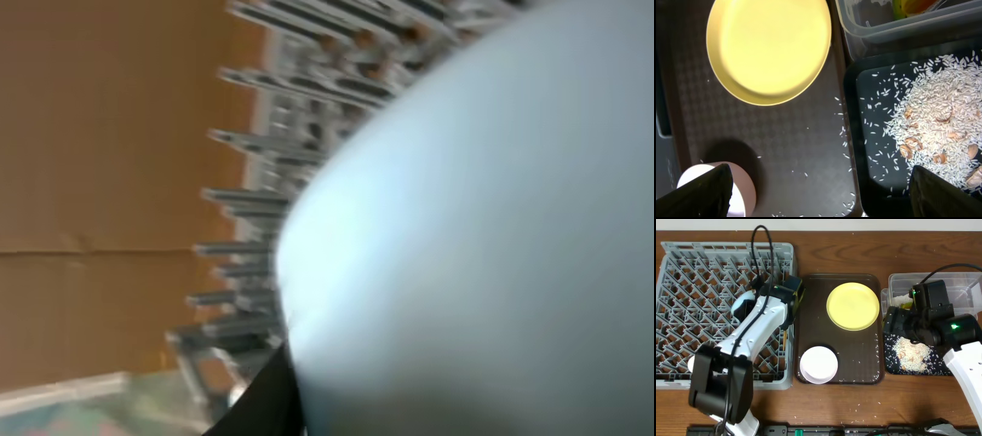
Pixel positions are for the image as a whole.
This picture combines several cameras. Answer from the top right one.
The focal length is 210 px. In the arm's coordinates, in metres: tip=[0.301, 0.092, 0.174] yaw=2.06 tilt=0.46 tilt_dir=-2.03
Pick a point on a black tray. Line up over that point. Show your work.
Black tray: pixel (872, 121)
Spot straight below the gripper: (858, 126)
Error right in the picture: about 0.018 m
Error up in the picture: about 0.008 m
Picture right, in the arm's axes = (cos(yaw), sin(yaw)) = (cos(2.06), sin(2.06)) = (-0.470, 0.883)
Picture up, in the arm's axes = (-sin(yaw), cos(yaw)) = (-0.883, -0.470)
Move = error right * picture right + error up * picture up = 0.018 * (-0.470, 0.883) + 0.008 * (-0.883, -0.470) = (-0.016, 0.012) m
Target = tip + move = (0.301, 0.092) + (-0.016, 0.012) = (0.285, 0.104) m
Distance to move = sqrt((-0.016)^2 + 0.012^2) = 0.02000 m
Lined up before the move (within 0.02 m)? 0.02000 >= 0.02, so no
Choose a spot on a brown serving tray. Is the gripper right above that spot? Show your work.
Brown serving tray: pixel (795, 146)
Spot straight below the gripper: (858, 126)
Error right in the picture: about -0.088 m
Error up in the picture: about -0.033 m
Picture right, in the arm's axes = (cos(yaw), sin(yaw)) = (cos(2.06), sin(2.06)) = (-0.470, 0.883)
Picture up, in the arm's axes = (-sin(yaw), cos(yaw)) = (-0.883, -0.470)
Move = error right * picture right + error up * picture up = -0.088 * (-0.470, 0.883) + (-0.033) * (-0.883, -0.470) = (0.070, -0.062) m
Target = tip + move = (0.301, 0.092) + (0.070, -0.062) = (0.371, 0.030) m
Distance to move = sqrt(0.070^2 + (-0.062)^2) = 0.094 m
Lined up (within 0.02 m)? 0.094 >= 0.02, so no
